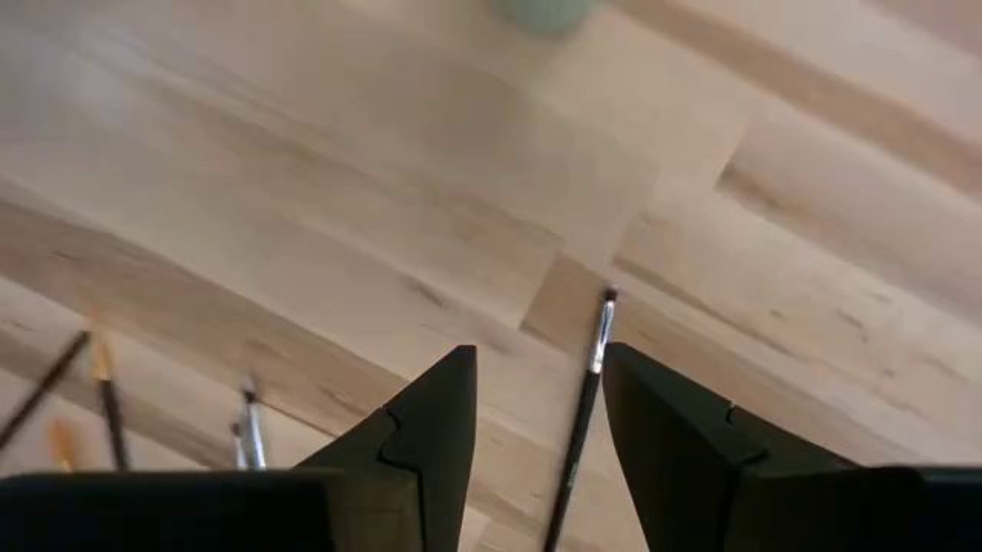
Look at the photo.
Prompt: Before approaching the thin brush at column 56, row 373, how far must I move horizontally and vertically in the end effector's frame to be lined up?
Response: 222mm to the left, then 70mm down

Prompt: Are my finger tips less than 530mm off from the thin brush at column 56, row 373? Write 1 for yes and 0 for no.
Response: 1

